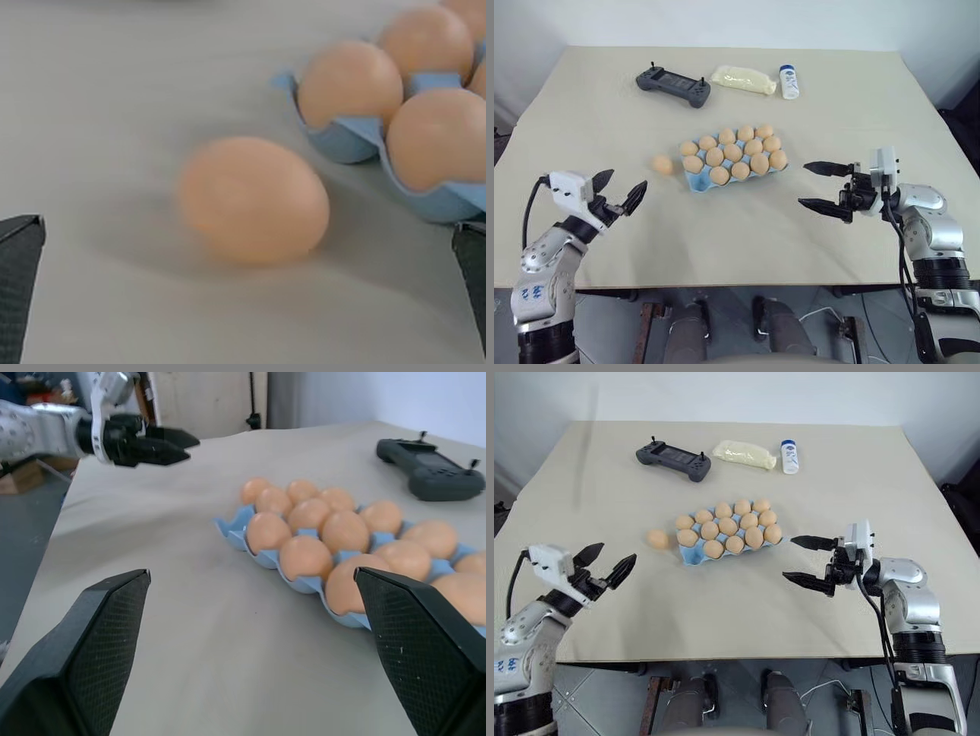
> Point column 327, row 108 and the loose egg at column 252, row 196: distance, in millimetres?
Around 61 millimeters, point to point.
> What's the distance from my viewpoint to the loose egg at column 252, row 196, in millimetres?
Approximately 178 millimeters.
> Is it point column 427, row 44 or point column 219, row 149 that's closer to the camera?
Point column 219, row 149 is closer.
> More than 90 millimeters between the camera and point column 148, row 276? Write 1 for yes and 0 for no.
1
